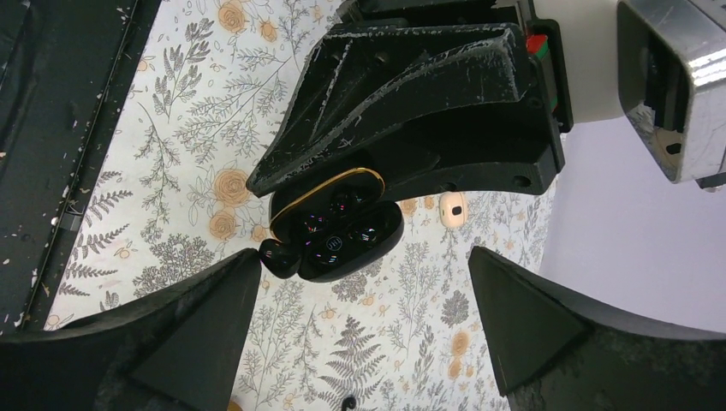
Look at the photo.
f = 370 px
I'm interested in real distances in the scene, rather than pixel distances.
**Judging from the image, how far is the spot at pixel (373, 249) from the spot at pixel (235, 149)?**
About 28.5 cm.

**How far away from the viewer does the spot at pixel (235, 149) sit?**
Somewhere near 38.8 cm.

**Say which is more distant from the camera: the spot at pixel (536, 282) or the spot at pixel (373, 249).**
I think the spot at pixel (373, 249).

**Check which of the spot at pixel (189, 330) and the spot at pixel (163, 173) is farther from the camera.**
That would be the spot at pixel (163, 173).

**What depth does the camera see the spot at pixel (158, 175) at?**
35.0 cm.

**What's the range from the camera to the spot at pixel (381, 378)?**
Around 50.7 cm.

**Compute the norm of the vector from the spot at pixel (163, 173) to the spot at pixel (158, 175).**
I'd say 0.5 cm.

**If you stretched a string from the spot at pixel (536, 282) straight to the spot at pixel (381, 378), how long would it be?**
I'd say 45.9 cm.

